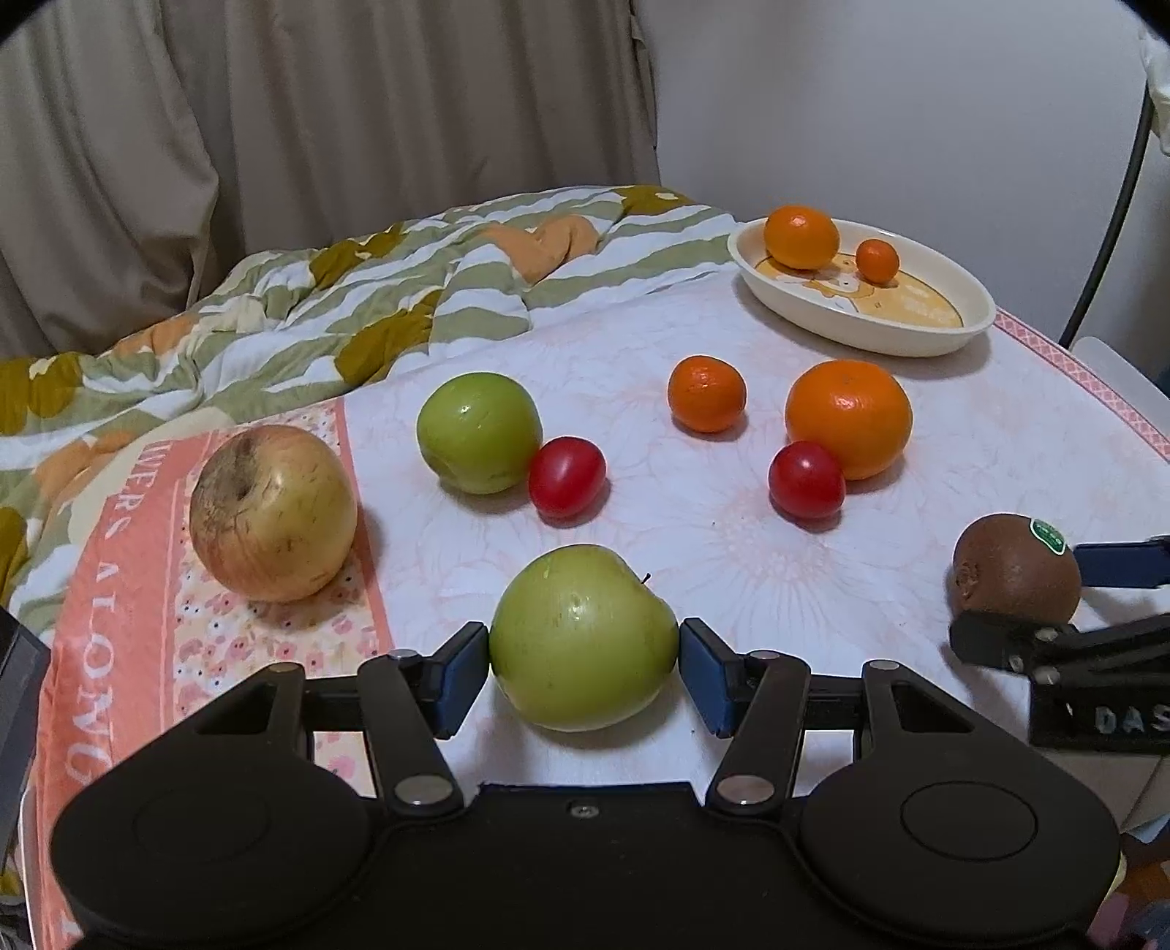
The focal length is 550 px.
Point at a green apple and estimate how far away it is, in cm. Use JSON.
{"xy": [583, 638], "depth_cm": 13.2}
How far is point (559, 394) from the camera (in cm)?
28.2
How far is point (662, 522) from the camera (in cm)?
22.0
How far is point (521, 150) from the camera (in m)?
1.225
